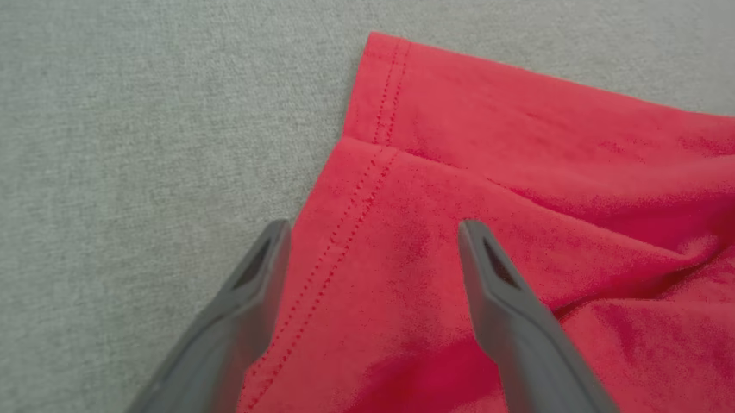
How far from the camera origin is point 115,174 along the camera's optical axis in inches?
5.12

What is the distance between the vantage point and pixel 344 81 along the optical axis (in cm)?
16.3

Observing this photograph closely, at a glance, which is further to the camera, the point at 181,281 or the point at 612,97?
the point at 612,97

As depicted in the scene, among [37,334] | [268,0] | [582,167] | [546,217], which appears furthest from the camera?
[268,0]

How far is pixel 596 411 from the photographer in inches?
2.24

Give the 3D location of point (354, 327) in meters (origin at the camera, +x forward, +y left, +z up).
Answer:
(0.116, 0.004, -0.033)

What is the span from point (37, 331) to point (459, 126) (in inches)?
5.60

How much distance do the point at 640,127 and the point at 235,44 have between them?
168 mm

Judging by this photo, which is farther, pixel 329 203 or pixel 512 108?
pixel 512 108

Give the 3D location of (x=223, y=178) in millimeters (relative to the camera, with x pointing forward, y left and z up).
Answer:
(135, 46, 9)

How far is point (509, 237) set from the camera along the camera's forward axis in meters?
0.131

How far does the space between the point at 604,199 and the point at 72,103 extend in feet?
0.602

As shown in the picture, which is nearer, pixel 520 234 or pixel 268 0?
pixel 520 234

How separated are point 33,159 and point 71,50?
0.048 m

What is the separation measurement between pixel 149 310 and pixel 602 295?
134 millimetres

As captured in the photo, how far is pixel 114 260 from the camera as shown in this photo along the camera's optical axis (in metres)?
0.119

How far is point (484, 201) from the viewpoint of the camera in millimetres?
134

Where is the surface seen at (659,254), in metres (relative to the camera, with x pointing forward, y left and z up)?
(0.137, -0.095, -0.016)

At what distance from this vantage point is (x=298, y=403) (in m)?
0.106

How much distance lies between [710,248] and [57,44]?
0.812 ft

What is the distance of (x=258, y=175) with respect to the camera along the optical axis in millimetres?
138

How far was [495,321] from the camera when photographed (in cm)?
7.8

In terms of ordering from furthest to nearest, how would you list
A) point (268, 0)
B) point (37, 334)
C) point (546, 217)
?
point (268, 0) → point (546, 217) → point (37, 334)
